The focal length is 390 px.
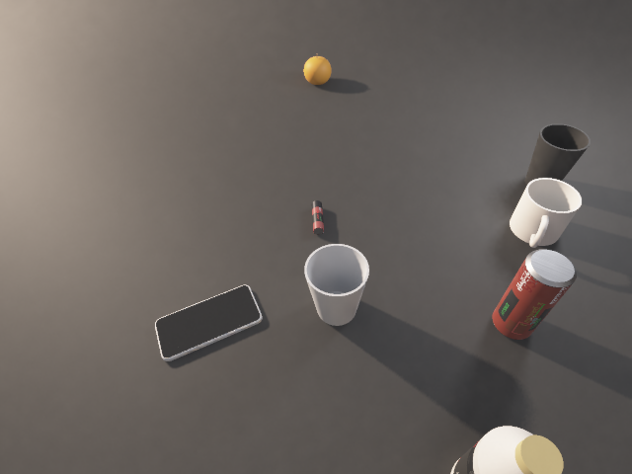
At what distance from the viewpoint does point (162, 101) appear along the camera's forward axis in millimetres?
963

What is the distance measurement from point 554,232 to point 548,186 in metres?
0.08

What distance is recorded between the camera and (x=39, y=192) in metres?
0.76

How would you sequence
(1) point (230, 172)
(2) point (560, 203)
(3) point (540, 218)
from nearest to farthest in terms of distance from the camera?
(3) point (540, 218) → (2) point (560, 203) → (1) point (230, 172)

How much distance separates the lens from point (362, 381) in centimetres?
49.2

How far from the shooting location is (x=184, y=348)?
523mm

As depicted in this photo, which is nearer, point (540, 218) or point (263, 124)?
point (540, 218)

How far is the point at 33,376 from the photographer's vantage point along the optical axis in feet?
1.69

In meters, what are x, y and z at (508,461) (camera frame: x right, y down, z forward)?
(0.155, 0.181, 0.313)

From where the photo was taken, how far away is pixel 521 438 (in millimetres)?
324

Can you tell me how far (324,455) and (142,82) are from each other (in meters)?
1.00

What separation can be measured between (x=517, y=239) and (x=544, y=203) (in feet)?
0.26

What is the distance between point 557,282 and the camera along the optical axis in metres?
0.42

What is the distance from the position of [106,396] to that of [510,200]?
69.5 cm

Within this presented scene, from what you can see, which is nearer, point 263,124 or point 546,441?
point 546,441

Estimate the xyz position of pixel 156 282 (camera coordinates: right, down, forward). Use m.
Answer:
(-0.248, 0.072, 0.605)

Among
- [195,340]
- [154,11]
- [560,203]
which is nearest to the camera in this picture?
[195,340]

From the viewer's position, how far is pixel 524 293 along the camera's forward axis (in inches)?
17.83

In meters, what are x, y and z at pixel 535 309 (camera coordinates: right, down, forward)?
(0.259, 0.086, 0.458)

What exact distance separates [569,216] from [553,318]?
15.4cm

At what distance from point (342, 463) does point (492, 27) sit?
49.27 inches

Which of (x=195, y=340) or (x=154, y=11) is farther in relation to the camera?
(x=154, y=11)

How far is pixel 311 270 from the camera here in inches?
20.24
